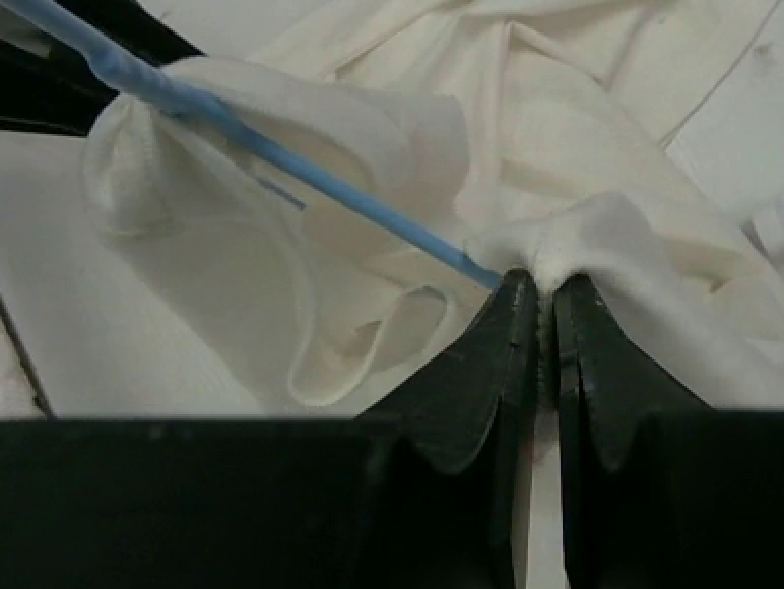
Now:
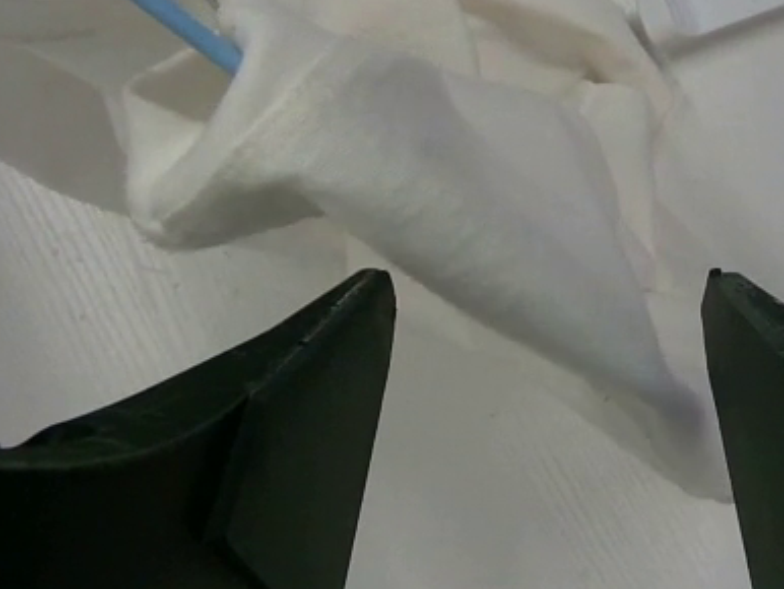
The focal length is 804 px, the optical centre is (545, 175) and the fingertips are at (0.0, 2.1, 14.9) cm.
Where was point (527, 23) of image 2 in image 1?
[659, 242]
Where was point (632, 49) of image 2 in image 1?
[754, 261]
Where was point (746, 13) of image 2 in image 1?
out of view
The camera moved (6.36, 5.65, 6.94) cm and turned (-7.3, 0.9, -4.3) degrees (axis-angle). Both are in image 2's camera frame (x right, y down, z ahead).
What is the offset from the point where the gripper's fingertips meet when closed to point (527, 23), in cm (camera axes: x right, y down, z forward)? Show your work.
In image 1: (659, 242)
Lens distortion: small
With the camera's turn undone = (659, 242) rotated by (7.3, -0.9, 4.3) degrees = (644, 147)
Shift in y = 147 − 23 = 124 px
Pixels from centre = 147 − 175 = -28 px
Depth = (focal length × move down − pixels from centre × move ahead) ÷ shift = (804 × 5.65 − (-28) × 6.94) ÷ 124 = (4542.6 − (-194.32)) ÷ 124 = 4736.92 ÷ 124 = 38.2 cm
Right of the camera = (x − centre x) × depth ÷ focal length = (527 − 545) × 38.2 ÷ 804 = -0.9 cm
Down from the camera = (y − centre y) × depth ÷ focal length = (23 − 175) × 38.2 ÷ 804 = -7.2 cm
From the fingertips = (right, down, depth) − fingertips = (-0.9, -7.2, 38.2) − (0.0, 2.1, 14.9) = (-0.9, -9.3, 23.3) cm
Would the fingertips close on that exact spot? no
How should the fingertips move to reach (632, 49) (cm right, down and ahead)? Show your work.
In image 1: (754, 261)
Lens distortion: small
With the camera's turn undone = (754, 261) rotated by (7.3, -0.9, 4.3) degrees = (736, 173)
Shift in y = 173 − 49 = 124 px
Pixels from centre = 173 − 175 = -2 px
Depth = (focal length × move down − pixels from centre × move ahead) ÷ shift = (804 × 5.65 − (-2) × 6.94) ÷ 124 = (4542.6 − (-13.88)) ÷ 124 = 4556.48 ÷ 124 = 36.7 cm
Right of the camera = (x − centre x) × depth ÷ focal length = (632 − 545) × 36.7 ÷ 804 = 4.0 cm
Down from the camera = (y − centre y) × depth ÷ focal length = (49 − 175) × 36.7 ÷ 804 = -5.8 cm
From the fingertips = (right, down, depth) − fingertips = (4.0, -5.8, 36.7) − (0.0, 2.1, 14.9) = (4.0, -7.9, 21.8) cm
Would the fingertips close on that exact spot? no
